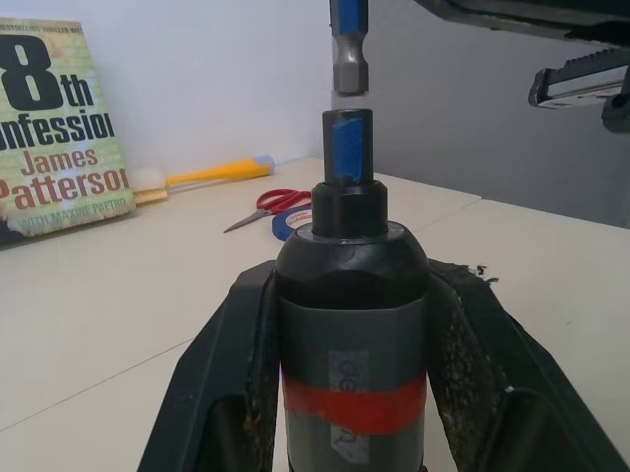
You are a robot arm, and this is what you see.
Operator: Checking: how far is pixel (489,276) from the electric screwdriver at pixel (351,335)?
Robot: The straight-line distance between pixel (489,276) and the electric screwdriver at pixel (351,335) is 11.8 in.
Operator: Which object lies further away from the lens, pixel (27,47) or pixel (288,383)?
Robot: Comparing pixel (288,383) and pixel (27,47), the more distant object is pixel (27,47).
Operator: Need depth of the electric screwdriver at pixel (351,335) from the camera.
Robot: The depth of the electric screwdriver at pixel (351,335) is 3.0 in.
